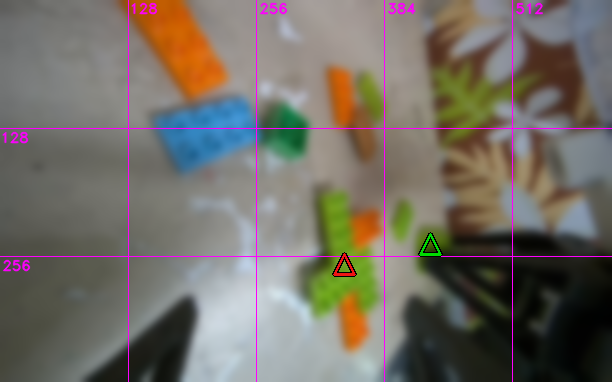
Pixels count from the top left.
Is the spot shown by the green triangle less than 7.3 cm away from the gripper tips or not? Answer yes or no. no
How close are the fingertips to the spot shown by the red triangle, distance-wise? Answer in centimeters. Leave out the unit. 12.5
